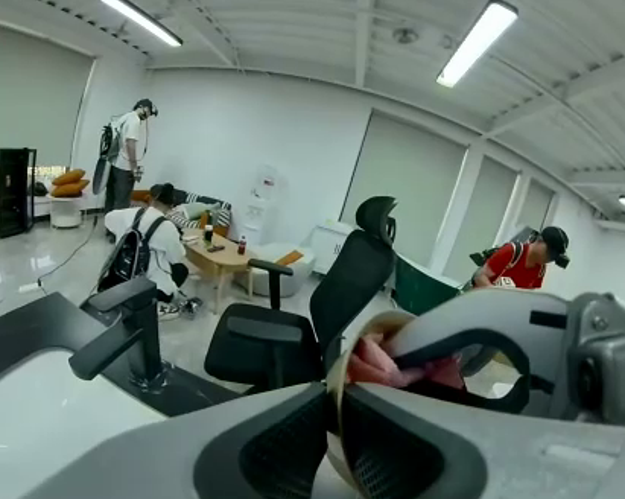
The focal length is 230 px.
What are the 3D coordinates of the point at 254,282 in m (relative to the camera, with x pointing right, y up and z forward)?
(-0.588, -0.326, 2.296)

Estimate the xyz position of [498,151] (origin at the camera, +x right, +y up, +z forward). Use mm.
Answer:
(2759, 1558, 2744)

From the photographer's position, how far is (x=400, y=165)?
313.0cm

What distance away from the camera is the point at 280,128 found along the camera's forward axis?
10.387 ft

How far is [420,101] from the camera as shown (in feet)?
8.656

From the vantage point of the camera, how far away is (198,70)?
3.108m

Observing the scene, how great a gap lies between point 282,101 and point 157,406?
370.3 centimetres

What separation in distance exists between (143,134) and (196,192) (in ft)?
4.926

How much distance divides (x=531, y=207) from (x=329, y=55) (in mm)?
3843

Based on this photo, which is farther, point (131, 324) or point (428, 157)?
point (428, 157)

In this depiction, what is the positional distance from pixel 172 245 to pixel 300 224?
2114 millimetres

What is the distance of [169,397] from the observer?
30.2 cm

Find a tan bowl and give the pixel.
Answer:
(338, 371)

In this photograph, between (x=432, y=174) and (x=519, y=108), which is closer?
(x=519, y=108)

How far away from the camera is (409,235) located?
3280 millimetres

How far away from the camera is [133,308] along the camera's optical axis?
0.888 ft

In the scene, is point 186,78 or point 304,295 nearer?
point 304,295

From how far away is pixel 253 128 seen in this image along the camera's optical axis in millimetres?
3204
